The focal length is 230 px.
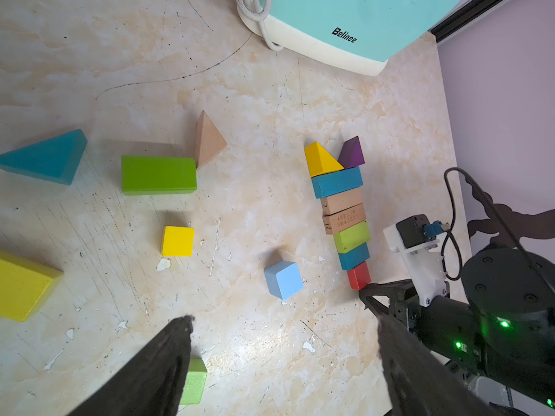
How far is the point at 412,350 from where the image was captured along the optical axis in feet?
0.245

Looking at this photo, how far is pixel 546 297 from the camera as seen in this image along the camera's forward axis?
158mm

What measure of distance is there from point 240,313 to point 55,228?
184 mm

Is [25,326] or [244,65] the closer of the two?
[25,326]

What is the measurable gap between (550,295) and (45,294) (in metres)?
0.352

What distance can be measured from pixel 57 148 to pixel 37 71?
3.06 inches

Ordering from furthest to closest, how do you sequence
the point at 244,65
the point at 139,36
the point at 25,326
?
the point at 244,65 → the point at 139,36 → the point at 25,326

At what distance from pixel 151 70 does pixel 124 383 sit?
0.874 ft

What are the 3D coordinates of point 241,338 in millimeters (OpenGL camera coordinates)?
(-39, -135, -262)

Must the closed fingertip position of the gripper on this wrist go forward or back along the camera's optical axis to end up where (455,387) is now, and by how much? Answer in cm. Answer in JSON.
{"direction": "back", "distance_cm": 3.5}

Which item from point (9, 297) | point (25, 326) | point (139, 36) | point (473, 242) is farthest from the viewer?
point (473, 242)

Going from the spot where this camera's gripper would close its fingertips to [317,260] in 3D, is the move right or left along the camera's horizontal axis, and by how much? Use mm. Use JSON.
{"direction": "right", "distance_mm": 54}

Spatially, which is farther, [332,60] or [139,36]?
[332,60]

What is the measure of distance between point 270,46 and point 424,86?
16.89 inches

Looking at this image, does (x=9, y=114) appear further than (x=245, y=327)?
No

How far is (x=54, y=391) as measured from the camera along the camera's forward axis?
18.5 centimetres

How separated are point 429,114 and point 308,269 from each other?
0.478 m

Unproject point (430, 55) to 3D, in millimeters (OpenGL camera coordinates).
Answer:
(390, 363, -570)

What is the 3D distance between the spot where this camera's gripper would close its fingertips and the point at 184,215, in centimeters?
18.1

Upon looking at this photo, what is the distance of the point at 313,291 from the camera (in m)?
0.317

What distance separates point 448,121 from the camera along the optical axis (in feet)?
1.903

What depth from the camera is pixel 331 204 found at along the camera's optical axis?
331 mm

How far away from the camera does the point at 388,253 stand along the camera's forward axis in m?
0.405

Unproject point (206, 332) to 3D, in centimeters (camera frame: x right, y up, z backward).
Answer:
(-7.2, -11.9, -24.4)

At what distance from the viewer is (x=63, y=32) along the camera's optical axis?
0.675 feet

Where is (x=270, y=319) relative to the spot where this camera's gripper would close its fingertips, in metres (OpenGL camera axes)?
(-0.010, -0.077, -0.185)

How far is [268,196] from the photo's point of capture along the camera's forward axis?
0.972 feet
